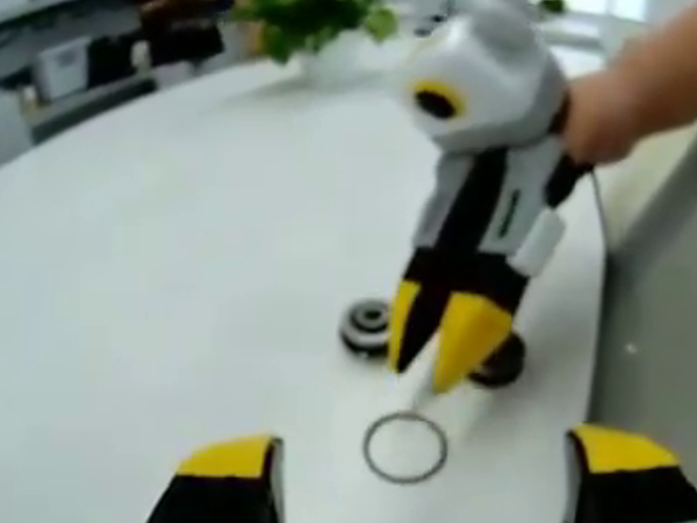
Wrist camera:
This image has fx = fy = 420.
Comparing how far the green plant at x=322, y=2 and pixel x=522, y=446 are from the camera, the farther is the green plant at x=322, y=2.
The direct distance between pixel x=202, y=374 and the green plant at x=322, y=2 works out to 30 inches.
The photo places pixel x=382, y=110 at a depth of 28 inches.
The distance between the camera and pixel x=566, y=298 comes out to 11 inches.
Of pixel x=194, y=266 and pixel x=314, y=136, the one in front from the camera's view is pixel x=194, y=266.
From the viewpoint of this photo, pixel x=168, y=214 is 18 inches away.
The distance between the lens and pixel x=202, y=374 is 10 inches.
